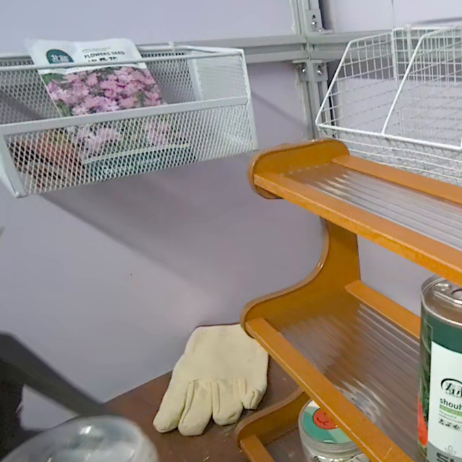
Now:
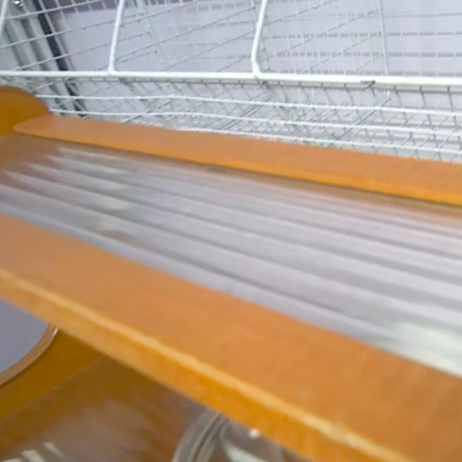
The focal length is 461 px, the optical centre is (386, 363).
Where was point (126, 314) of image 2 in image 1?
[412, 243]
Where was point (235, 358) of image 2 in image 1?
[446, 258]
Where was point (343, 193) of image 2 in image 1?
out of view
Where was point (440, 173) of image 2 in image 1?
out of view
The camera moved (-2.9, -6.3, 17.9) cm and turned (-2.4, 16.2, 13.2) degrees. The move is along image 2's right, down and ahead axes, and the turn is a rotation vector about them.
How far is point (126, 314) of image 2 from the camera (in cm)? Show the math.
In image 1: (412, 243)
Lens distortion: small, but non-square pixels can throw off triangulation
Estimated depth ~ 8.9 cm
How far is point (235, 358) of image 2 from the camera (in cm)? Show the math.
In image 1: (446, 258)
Lens distortion: small, but non-square pixels can throw off triangulation
Estimated depth ~ 7.6 cm
